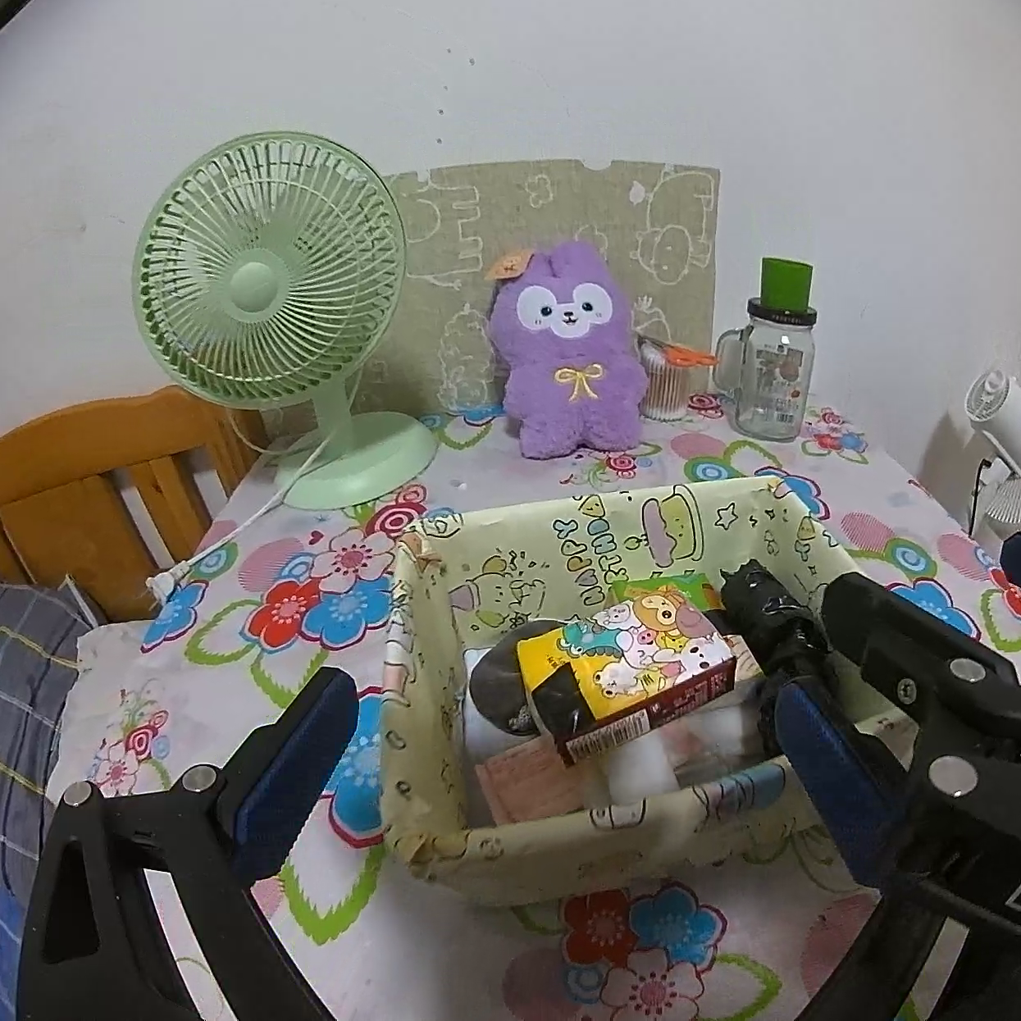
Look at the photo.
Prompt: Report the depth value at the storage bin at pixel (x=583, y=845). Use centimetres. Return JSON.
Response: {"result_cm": 11.3}

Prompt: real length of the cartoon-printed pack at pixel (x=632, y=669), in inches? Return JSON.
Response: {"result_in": 3.0}

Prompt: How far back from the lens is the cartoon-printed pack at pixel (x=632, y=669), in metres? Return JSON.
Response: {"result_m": 0.179}

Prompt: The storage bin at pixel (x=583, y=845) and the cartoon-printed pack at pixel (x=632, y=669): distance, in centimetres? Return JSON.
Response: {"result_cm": 7.6}

